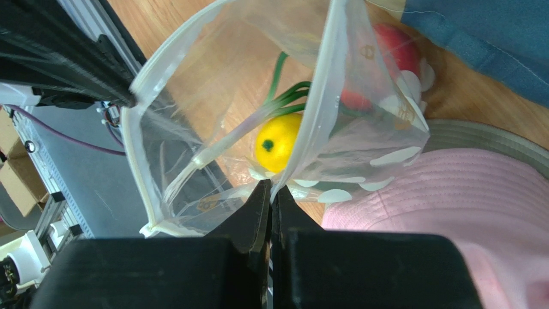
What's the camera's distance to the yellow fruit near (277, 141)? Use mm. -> 291 mm
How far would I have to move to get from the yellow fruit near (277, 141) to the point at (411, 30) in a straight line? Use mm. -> 171 mm
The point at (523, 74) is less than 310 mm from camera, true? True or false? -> true
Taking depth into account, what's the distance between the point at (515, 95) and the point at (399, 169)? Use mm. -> 128 mm
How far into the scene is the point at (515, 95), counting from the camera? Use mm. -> 240 mm
